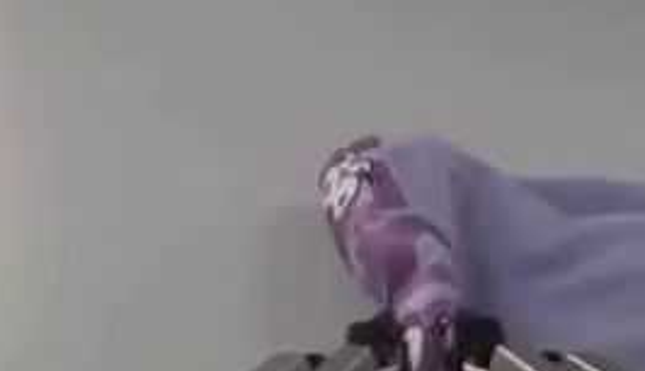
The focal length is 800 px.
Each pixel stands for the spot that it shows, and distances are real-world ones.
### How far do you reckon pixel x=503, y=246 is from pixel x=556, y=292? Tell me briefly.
Close to 2.3cm.

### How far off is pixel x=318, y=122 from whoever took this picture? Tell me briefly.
It's roughly 33.1cm from the lens.

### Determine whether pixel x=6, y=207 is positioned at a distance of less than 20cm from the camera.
Nope.

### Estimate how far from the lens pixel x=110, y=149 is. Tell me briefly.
I'd say 31.0cm.

